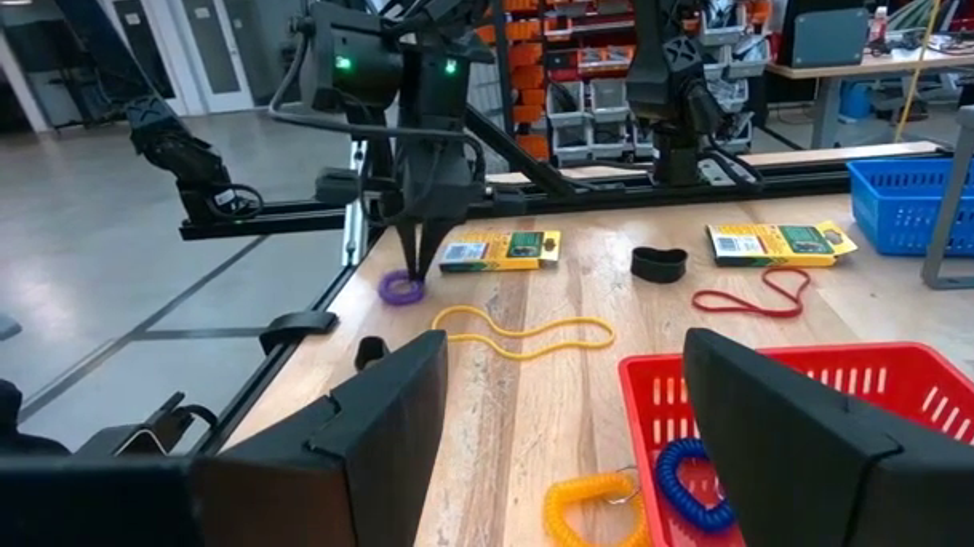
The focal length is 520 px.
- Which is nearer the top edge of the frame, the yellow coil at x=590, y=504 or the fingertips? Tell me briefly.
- The fingertips are closer to the top edge than the yellow coil at x=590, y=504.
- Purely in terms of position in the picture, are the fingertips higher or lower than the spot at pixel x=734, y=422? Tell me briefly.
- The fingertips are higher in the picture.
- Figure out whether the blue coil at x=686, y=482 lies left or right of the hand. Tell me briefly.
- Looks like right.
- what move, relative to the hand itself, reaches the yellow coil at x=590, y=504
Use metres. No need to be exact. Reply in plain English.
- 0.03 metres to the right, 0.15 metres down and 0.10 metres forward to reach the yellow coil at x=590, y=504.
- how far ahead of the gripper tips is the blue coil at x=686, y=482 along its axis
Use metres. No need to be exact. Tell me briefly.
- Approx. 0.11 metres.
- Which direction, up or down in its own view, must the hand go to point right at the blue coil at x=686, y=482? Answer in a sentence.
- It has to go down to point at the blue coil at x=686, y=482.
